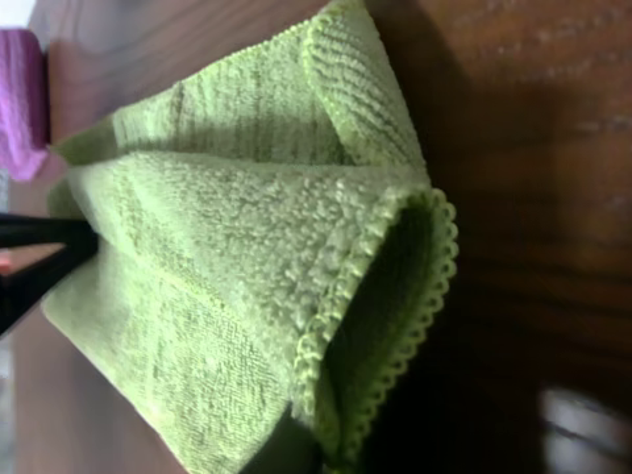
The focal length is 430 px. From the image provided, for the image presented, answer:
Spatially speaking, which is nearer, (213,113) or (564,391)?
(564,391)

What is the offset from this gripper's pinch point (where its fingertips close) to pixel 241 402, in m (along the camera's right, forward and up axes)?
(-0.028, 0.036, -0.015)

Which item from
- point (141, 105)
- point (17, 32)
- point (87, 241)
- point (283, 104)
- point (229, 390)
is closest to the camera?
point (283, 104)

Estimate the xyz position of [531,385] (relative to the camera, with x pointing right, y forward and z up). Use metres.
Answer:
(0.035, 0.068, -0.024)

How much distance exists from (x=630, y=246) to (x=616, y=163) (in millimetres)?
12

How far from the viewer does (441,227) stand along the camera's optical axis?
0.219ft

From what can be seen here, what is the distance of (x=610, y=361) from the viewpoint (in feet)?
0.193

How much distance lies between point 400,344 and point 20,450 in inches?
35.74

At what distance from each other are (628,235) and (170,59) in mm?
180

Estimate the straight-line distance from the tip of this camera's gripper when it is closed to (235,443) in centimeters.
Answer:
5.5

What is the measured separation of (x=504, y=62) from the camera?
70 millimetres

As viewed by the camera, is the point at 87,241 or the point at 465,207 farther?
the point at 87,241

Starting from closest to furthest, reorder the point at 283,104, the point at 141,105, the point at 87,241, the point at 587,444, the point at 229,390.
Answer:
the point at 587,444
the point at 283,104
the point at 229,390
the point at 141,105
the point at 87,241

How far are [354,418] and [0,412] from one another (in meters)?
1.283

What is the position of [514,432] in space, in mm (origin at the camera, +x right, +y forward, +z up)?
(34, 70, -33)

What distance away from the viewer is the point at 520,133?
0.223 ft

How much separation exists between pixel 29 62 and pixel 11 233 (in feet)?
0.903

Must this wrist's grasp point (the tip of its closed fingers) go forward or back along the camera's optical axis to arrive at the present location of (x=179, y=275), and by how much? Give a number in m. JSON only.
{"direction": "forward", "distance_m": 0.055}

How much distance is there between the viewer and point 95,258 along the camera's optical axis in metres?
0.267

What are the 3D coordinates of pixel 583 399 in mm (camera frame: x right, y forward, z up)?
(40, 62, -24)

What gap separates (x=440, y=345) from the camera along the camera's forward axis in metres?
0.081

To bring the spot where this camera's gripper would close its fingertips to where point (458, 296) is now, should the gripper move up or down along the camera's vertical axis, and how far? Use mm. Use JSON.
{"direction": "up", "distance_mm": 23}

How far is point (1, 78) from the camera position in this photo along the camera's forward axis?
1.403ft

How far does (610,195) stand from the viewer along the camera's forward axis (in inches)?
2.29

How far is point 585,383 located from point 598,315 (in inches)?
0.42

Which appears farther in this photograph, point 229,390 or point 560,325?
point 229,390

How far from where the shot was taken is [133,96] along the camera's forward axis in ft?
0.730
